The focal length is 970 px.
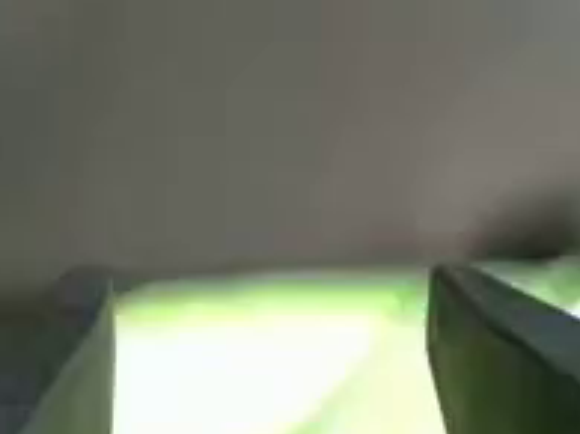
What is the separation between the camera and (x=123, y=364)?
0.661 feet

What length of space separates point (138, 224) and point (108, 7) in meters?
0.046

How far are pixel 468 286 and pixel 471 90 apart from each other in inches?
5.57

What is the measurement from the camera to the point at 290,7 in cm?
20.8

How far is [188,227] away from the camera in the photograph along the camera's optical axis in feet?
0.680

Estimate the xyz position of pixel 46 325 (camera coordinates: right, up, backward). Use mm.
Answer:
(-22, -10, -86)

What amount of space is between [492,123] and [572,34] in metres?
0.032

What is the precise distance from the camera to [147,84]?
0.643 ft

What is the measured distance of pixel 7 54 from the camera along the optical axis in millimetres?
181

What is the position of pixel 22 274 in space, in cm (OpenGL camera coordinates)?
(-5.5, -1.2, -19.2)

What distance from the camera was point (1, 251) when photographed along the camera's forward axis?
188mm

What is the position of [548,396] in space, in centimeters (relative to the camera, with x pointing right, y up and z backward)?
(2.1, -1.4, -8.2)

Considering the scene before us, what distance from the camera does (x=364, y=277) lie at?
233 mm

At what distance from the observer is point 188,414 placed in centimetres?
20.5

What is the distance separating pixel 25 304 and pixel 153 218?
1.26 inches

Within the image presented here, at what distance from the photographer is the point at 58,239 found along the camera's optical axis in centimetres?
19.4

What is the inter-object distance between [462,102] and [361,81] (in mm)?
29
